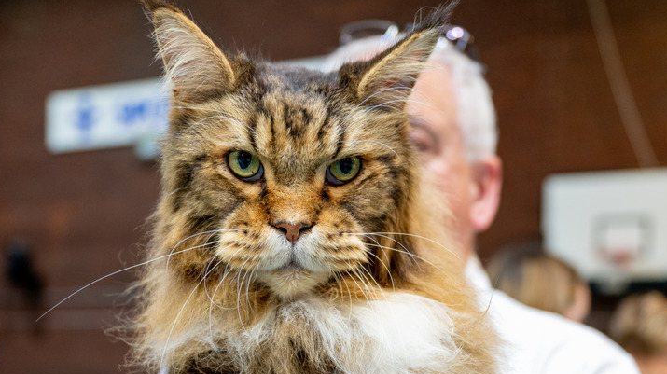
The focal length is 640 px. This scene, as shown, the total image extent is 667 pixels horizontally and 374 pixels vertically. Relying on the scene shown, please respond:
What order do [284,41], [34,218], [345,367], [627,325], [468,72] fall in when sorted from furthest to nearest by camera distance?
[34,218]
[284,41]
[627,325]
[468,72]
[345,367]

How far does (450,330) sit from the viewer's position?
1124 mm

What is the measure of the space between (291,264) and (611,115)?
270 cm

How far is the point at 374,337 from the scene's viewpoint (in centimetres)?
108

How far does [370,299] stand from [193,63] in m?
0.52

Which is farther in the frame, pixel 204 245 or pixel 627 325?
pixel 627 325

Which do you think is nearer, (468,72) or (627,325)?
(468,72)

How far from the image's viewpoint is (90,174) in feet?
15.0

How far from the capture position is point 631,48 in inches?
125

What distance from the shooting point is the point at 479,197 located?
1.83 metres

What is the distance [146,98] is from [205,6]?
739mm

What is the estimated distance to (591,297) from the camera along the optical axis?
3.23m

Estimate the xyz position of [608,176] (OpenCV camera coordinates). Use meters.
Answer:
(1.39, -0.05, 3.21)

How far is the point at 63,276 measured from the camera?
15.2ft

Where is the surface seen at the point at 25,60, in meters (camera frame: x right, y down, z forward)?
(-2.33, -0.96, 4.85)

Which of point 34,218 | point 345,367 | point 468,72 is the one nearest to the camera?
point 345,367

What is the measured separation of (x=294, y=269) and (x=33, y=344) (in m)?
4.34

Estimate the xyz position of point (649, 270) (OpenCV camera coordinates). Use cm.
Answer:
(155, 41, 311)

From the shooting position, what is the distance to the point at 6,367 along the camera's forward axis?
4768 millimetres

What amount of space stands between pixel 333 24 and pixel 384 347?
3.13 metres

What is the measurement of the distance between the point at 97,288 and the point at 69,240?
1.85 feet

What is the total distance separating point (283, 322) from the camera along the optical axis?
1075mm

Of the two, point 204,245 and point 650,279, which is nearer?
point 204,245
